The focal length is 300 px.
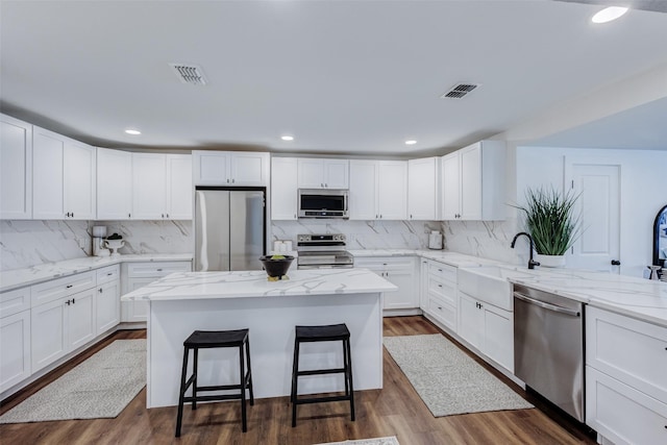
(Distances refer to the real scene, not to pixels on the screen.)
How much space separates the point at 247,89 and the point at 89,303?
116 inches

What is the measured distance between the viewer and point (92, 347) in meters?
3.39

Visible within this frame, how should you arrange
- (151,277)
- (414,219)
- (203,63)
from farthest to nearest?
1. (414,219)
2. (151,277)
3. (203,63)

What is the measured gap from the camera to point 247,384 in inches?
86.8

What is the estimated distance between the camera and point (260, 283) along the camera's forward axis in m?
2.38

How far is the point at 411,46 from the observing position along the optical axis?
177 centimetres

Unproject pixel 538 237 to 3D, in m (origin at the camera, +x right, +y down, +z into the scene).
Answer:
(2.16, 0.15, 3.15)

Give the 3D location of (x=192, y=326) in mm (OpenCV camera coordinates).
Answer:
(-1093, 807, 2305)

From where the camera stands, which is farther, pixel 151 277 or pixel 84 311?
pixel 151 277

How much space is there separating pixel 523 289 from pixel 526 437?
1040 mm

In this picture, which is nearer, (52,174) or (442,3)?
(442,3)

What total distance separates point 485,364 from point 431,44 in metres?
2.91

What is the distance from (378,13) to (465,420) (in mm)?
2652

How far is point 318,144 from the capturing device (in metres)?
4.17

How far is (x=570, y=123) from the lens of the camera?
2.62 m

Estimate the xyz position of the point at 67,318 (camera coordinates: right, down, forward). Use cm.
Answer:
(-263, 95, 295)

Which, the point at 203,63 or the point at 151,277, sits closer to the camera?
the point at 203,63

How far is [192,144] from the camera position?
4168 mm

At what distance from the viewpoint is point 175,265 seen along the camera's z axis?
3.97 m

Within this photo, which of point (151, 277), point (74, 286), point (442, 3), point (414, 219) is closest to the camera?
point (442, 3)

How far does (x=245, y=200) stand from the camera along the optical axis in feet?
13.5

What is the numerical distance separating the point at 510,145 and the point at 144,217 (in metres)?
4.80

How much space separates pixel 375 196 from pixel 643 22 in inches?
131
